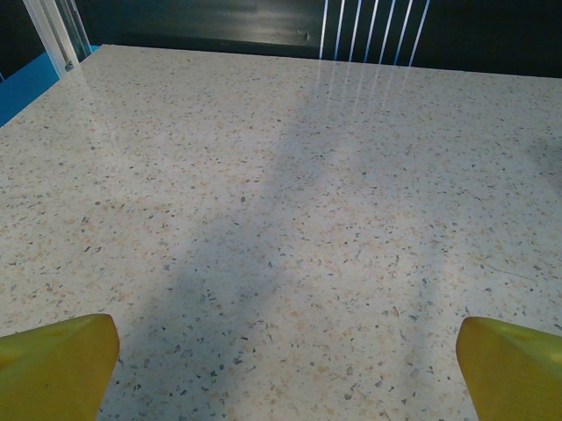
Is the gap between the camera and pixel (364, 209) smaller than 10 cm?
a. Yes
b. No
b
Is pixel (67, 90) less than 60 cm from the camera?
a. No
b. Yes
b
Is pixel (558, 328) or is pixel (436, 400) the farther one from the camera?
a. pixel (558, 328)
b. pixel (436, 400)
a
